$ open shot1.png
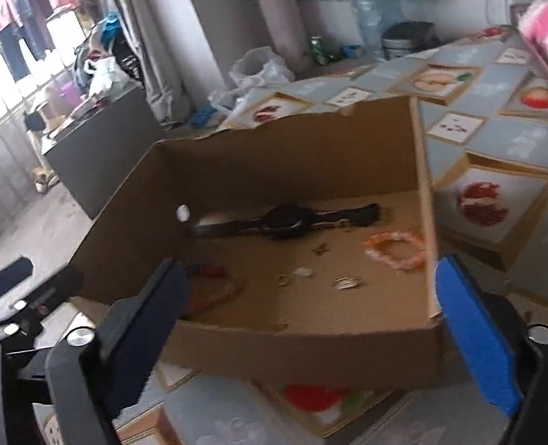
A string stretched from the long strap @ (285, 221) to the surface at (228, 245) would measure 7 centimeters.
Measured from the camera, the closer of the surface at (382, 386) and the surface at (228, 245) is the surface at (382, 386).
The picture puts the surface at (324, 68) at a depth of 196 centimeters.
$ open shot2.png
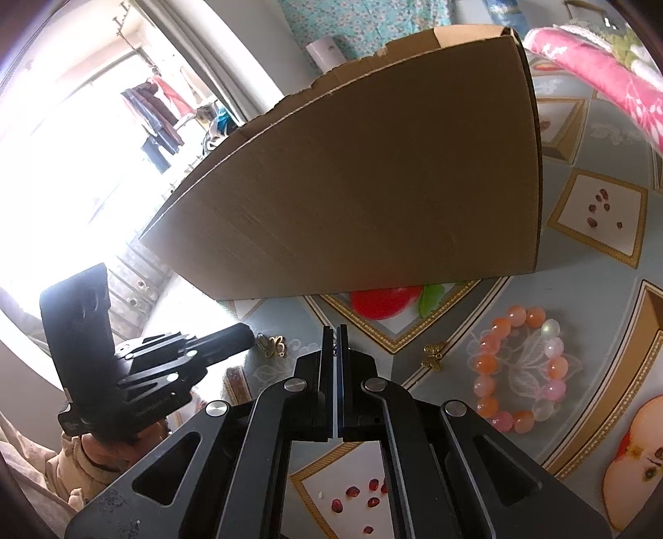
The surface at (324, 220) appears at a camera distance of 12 centimeters.
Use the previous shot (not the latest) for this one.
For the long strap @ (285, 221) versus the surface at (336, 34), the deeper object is the surface at (336, 34).
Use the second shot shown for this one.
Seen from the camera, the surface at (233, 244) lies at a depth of 16 centimeters.
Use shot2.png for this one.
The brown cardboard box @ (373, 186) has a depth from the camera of 10 centimeters.
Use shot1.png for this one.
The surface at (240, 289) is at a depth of 34 centimeters.
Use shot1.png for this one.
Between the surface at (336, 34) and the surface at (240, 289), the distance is 210 centimeters.
